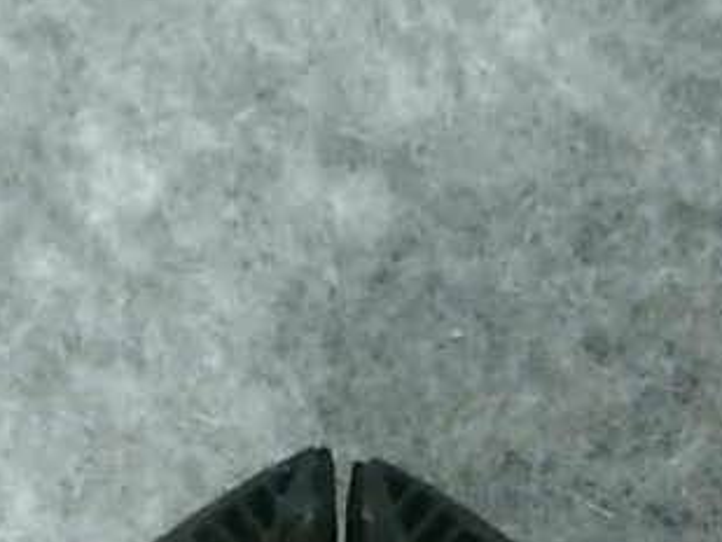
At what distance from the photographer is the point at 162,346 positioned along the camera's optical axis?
132 millimetres

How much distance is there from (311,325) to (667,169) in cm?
4.8

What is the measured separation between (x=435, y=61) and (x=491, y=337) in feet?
0.114

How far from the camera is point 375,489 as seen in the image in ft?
0.389

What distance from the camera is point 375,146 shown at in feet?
0.426

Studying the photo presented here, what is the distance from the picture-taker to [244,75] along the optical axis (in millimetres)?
129

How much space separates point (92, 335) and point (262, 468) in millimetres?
27

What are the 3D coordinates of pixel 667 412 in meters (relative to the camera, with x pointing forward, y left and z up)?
(0.132, -0.039, -0.018)

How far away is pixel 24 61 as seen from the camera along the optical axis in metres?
0.130

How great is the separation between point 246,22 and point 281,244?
0.027m

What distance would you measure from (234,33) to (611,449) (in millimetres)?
70

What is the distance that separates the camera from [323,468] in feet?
0.406

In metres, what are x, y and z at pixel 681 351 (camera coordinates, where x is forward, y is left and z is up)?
(0.132, -0.041, -0.010)

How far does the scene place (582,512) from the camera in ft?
0.438

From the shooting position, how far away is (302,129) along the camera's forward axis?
13.0cm

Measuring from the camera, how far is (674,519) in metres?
0.133

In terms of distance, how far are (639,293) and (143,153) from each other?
0.209 ft

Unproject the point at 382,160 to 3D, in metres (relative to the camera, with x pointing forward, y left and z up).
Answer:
(0.130, -0.003, 0.014)
